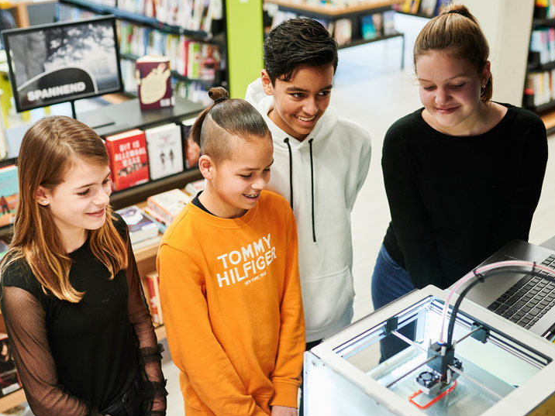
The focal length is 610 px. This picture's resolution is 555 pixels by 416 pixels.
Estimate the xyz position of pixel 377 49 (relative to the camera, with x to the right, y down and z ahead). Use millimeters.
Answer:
(1415, -2258, 8730)

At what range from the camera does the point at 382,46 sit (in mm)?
8832

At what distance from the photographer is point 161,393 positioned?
5.53 ft

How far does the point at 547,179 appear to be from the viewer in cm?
484

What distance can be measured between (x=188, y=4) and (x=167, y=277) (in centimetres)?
455

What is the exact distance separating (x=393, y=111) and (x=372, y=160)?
52.4 inches

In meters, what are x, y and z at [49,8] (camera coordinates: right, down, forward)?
(-3.16, -2.77, 8.49)

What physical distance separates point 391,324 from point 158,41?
5710mm

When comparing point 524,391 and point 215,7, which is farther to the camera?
point 215,7

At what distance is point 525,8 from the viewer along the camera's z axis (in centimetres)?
507

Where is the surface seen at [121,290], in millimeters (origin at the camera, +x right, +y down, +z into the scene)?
(-399, 210, 1572)

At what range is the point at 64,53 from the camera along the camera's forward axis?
9.01 ft

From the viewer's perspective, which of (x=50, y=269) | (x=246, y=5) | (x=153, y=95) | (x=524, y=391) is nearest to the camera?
(x=524, y=391)

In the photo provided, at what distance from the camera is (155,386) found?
1.68 meters

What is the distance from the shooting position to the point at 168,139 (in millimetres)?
3008

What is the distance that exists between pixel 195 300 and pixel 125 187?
1656mm

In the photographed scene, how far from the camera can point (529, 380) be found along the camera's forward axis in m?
0.85

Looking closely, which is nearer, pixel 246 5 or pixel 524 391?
pixel 524 391

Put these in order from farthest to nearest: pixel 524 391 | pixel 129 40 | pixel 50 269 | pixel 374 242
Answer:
1. pixel 129 40
2. pixel 374 242
3. pixel 50 269
4. pixel 524 391

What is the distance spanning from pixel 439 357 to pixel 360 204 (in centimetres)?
358

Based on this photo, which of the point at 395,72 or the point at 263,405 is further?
the point at 395,72

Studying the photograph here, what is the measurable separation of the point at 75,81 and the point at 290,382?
1.83m

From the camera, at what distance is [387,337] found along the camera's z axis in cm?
100
